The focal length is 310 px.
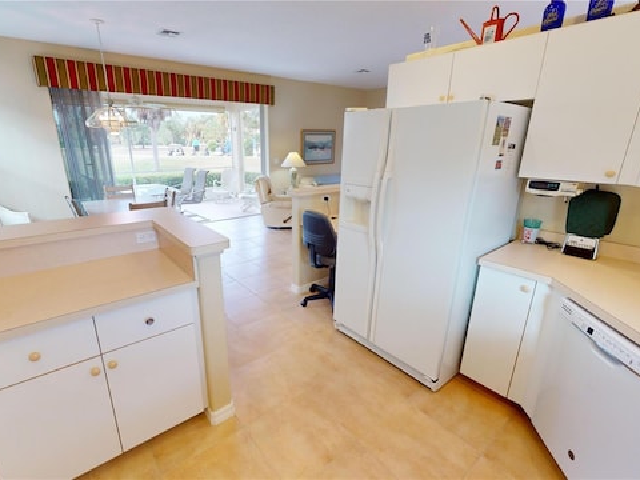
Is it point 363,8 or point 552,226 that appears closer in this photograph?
point 552,226

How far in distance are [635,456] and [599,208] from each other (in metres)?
1.24

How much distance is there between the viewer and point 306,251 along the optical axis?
10.4 feet

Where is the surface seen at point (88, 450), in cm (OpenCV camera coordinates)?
(-103, 93, 129)

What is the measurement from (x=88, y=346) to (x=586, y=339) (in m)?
2.05

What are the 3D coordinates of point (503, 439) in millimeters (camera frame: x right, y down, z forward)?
(953, 1056, 1753)

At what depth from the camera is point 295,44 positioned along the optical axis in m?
3.91

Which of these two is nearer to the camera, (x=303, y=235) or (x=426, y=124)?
(x=426, y=124)

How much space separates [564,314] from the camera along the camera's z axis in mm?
1547

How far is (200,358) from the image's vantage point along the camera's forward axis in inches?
60.9

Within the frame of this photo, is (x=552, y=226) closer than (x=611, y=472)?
No

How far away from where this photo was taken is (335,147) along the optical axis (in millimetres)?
7633

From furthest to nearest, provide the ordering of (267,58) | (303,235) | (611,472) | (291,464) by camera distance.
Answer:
1. (267,58)
2. (303,235)
3. (291,464)
4. (611,472)

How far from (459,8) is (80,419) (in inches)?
157

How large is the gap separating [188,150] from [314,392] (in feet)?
21.5

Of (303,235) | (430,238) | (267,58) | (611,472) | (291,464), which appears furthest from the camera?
(267,58)

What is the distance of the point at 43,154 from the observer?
380 centimetres

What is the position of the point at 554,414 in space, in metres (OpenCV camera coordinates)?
(1.08, 0.81, 1.57)

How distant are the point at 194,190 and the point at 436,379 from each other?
568 centimetres

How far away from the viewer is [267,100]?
19.5ft

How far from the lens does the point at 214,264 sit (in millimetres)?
1432

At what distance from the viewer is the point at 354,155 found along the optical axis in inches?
82.4

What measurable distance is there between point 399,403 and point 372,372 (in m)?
0.28
